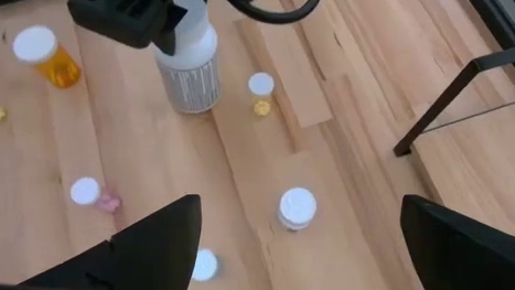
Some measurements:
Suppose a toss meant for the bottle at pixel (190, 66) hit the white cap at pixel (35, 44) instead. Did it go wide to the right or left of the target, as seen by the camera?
left
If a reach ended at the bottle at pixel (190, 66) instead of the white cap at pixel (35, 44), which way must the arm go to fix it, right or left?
left
